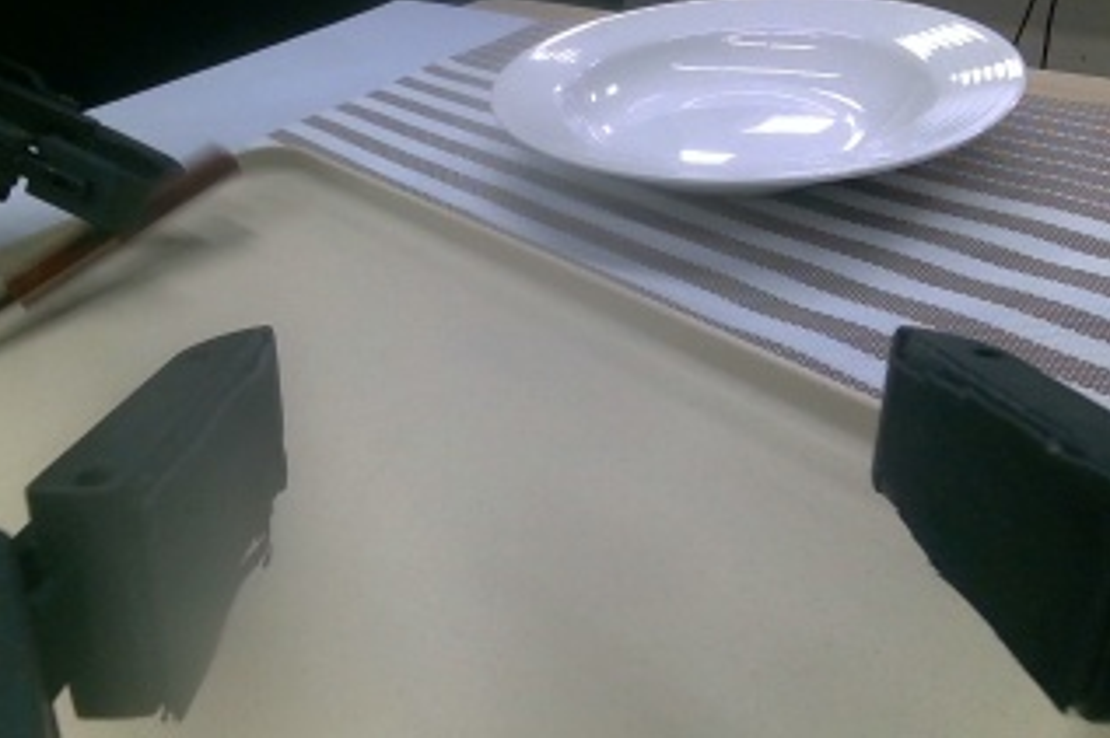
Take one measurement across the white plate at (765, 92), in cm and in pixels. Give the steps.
True size: about 19.9 cm
Edges: (495, 108), (1023, 77)
Size in the image = sqrt((1023 - 495)^2 + (108 - 77)^2) = 529 px
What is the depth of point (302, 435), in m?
0.221
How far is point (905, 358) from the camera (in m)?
0.088
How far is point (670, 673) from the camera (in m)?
0.150
